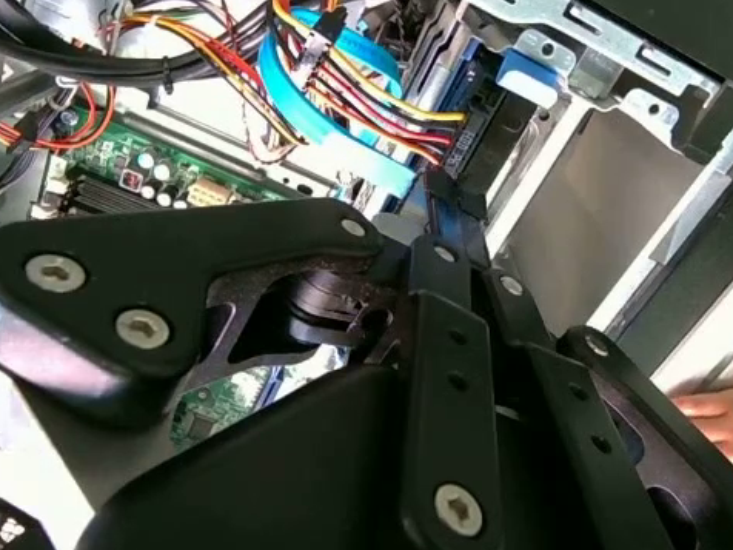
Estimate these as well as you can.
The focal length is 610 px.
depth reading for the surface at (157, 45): 31.9cm
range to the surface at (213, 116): 33.6cm
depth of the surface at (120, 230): 8.5cm
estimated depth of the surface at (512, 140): 18.1cm
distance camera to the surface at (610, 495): 7.6cm
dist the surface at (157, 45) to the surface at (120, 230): 27.1cm
